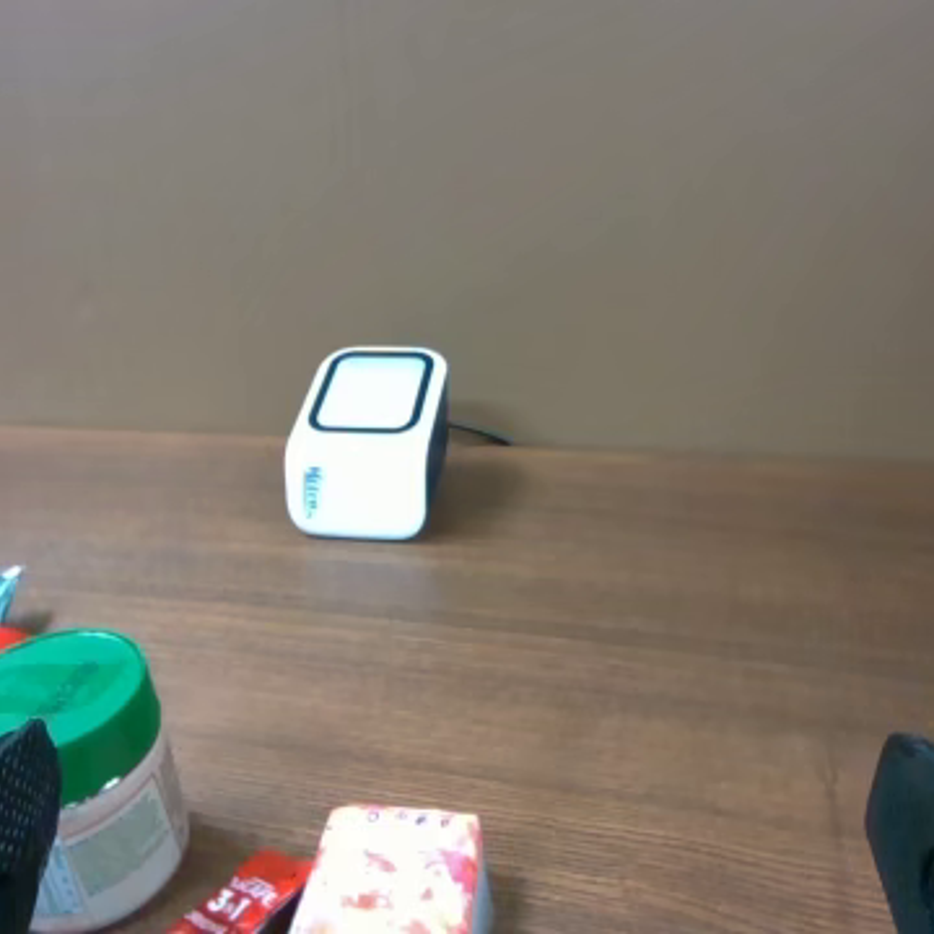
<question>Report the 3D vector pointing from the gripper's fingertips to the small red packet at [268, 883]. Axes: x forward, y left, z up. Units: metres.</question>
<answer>(0.192, 0.067, -0.109)</answer>
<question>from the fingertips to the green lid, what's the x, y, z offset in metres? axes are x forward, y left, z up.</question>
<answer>(0.186, 0.133, -0.037)</answer>
